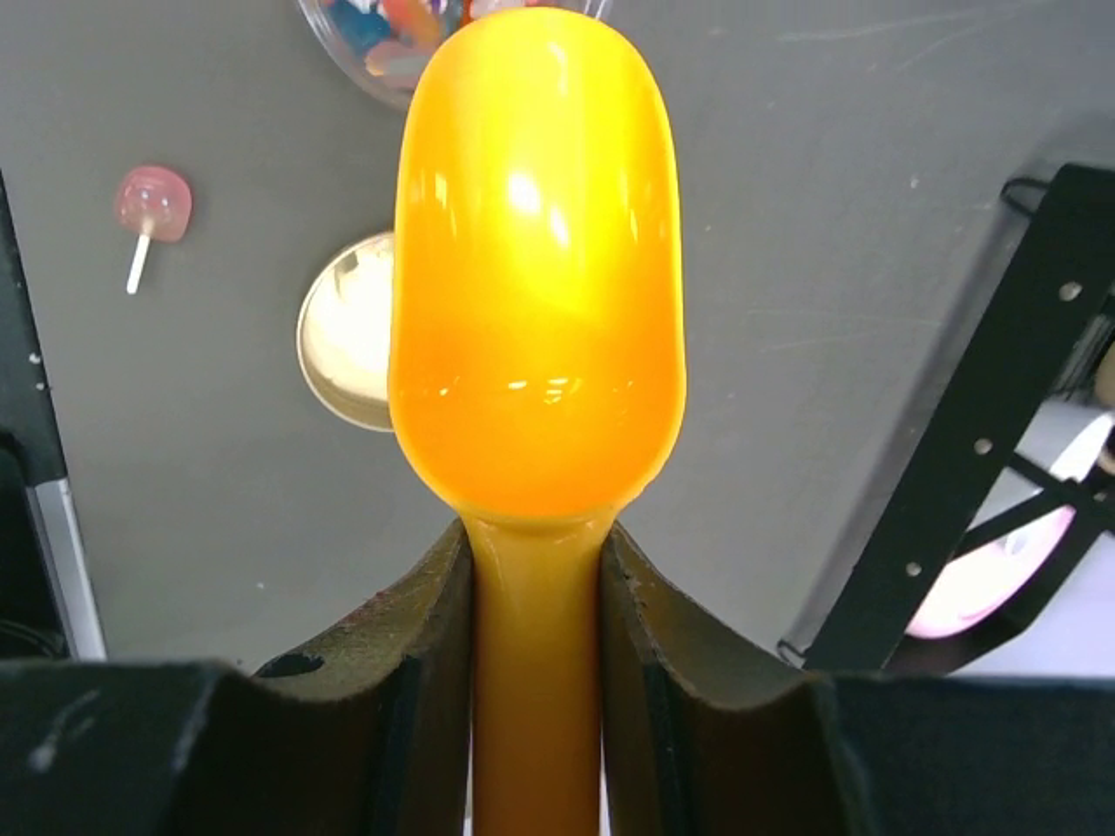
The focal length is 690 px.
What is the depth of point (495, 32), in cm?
11.7
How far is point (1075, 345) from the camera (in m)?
0.347
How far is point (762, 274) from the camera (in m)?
0.333
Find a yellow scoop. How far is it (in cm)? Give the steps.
Pixel: (533, 262)
Endpoints: (392, 422), (682, 422)
Apparent span = 682 - 392 = 290 px
Actual span: about 5.1 cm
Depth = focal length * actual span / apparent span = 690 * 5.1 / 290 = 12.1 cm
